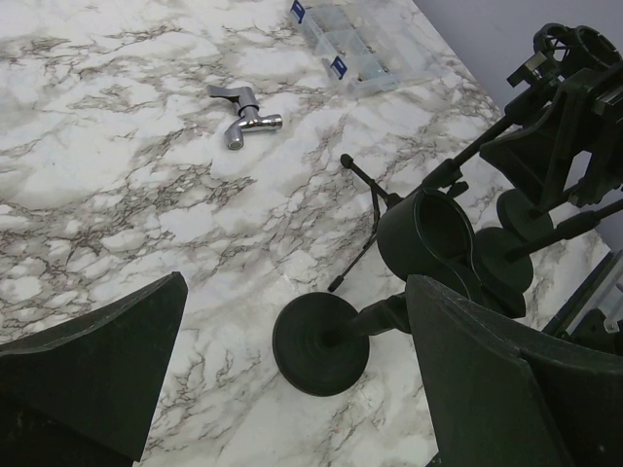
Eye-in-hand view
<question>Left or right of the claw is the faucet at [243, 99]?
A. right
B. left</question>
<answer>B</answer>
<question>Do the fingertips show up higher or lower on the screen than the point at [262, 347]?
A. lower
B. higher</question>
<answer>B</answer>
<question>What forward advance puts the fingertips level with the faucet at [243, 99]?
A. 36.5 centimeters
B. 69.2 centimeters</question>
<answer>A</answer>
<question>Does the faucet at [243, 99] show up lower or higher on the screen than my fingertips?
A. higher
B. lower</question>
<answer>A</answer>
